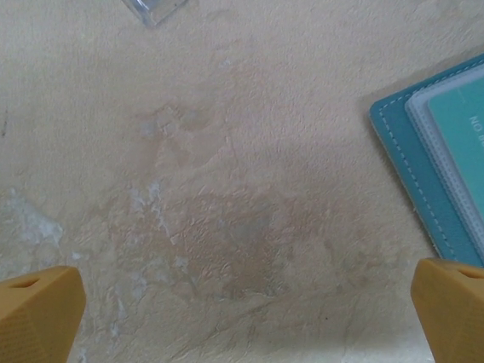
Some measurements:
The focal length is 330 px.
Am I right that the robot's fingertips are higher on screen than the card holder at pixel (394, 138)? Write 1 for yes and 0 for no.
0.
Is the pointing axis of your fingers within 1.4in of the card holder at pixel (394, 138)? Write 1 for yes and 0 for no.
0
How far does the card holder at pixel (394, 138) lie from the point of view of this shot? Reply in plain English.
Seen from the camera, the card holder at pixel (394, 138) lies at a depth of 4.9in.
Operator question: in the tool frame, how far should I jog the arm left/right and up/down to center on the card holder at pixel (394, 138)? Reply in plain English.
To center the card holder at pixel (394, 138) on the tool axis, the gripper moves 2.2in right and 0.9in up.
